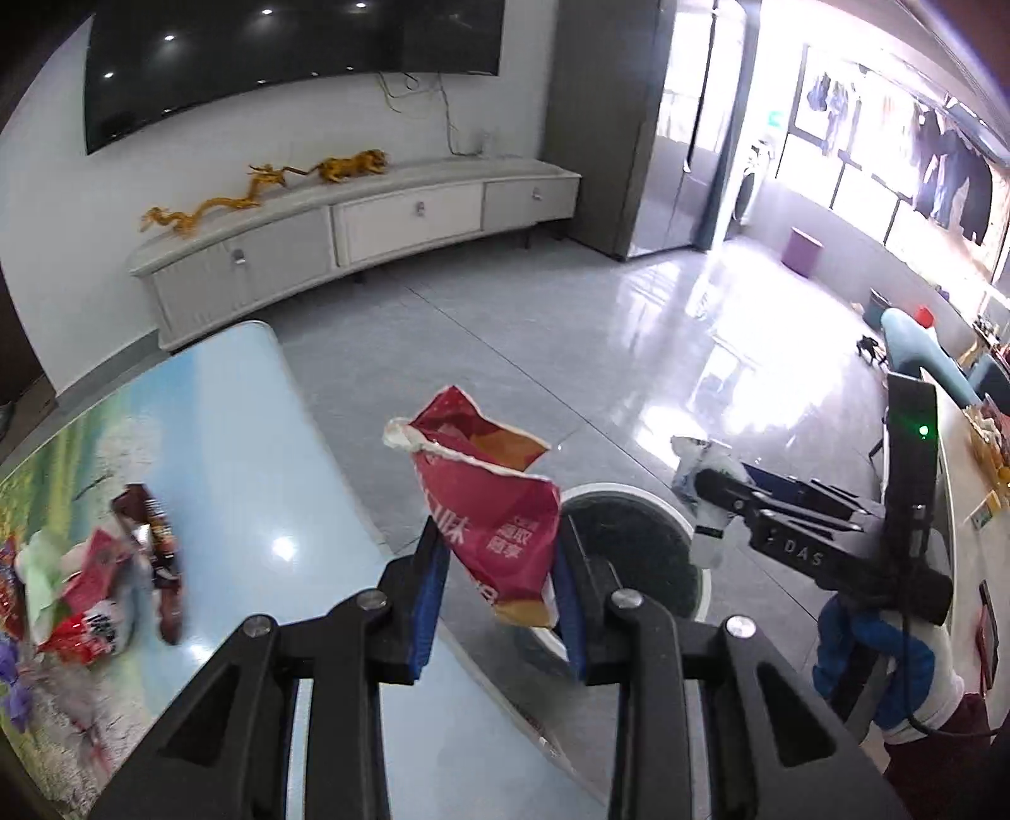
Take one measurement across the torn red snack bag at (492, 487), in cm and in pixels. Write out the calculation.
True size ≈ 6.1 cm
Opposite edges: (436, 395), (547, 577)
Size in pixels = sqrt((547 - 436)^2 + (577 - 395)^2) = 213 px
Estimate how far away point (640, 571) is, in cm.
51.1
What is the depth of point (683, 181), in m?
1.518
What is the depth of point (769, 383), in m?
1.198
